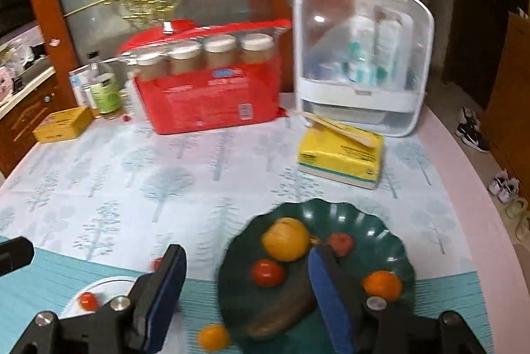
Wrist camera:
Q1. Which direction should the small orange fruit seen at (382, 285) be nudged, right or left, to bring it sideways toward the long brown fruit seen at (282, 318) in the picture?
A1. left

Q2. Would choosing the small orange fruit seen at (382, 285) be an error if the request was for whichever of the small orange fruit seen at (382, 285) and the yellow-orange fruit seen at (285, 240) is further left in the image?
A2. yes

Q3. If you scatter-plot the objects' pixel coordinates on matplotlib's default y-up axes without inverting them, which of the long brown fruit seen at (282, 318) or the yellow-orange fruit seen at (285, 240) is plotted higher?
A3. the long brown fruit

